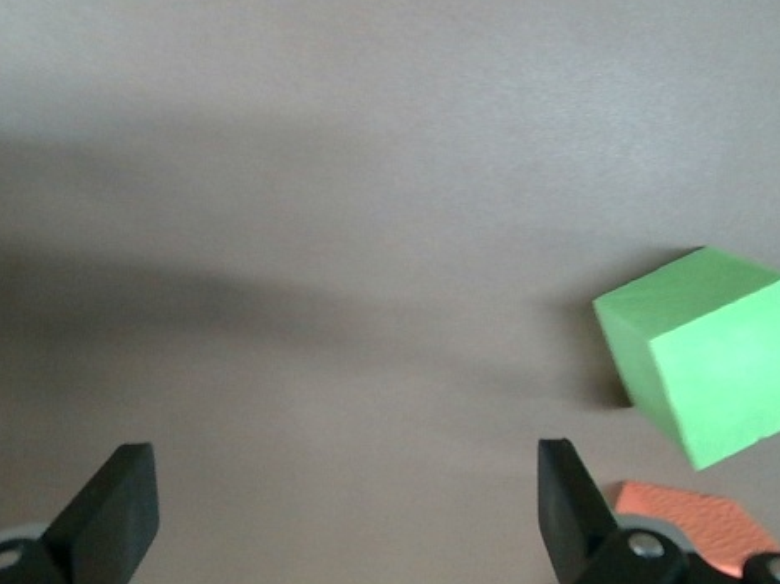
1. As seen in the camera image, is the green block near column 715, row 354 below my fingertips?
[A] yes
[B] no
B
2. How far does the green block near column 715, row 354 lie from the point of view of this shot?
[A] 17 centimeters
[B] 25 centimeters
B
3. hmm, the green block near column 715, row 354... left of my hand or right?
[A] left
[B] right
B
